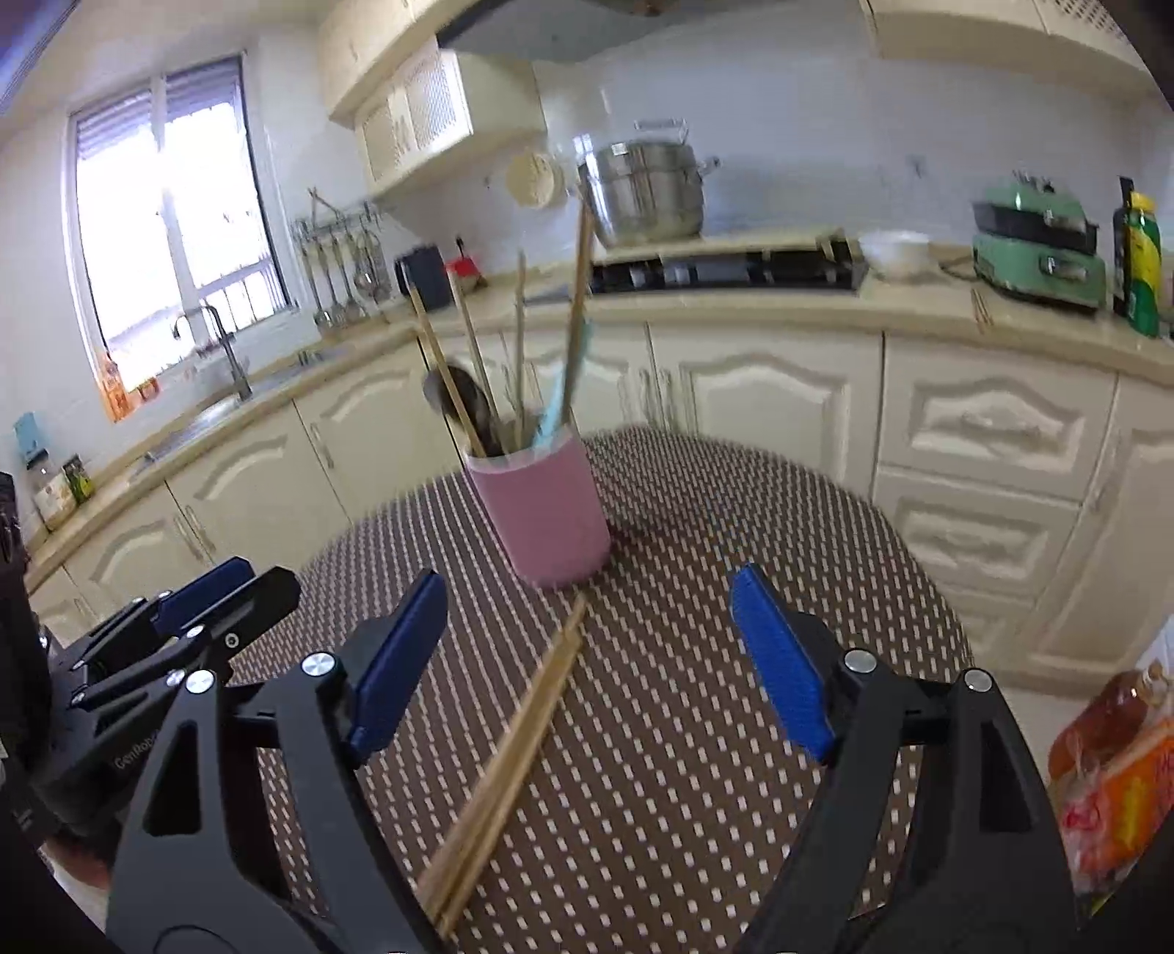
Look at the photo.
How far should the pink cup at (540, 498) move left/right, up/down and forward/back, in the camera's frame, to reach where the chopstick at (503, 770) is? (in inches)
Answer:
0.6 to the left / 5.5 down / 3.7 back
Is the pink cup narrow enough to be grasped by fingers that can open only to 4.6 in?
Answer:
Yes.
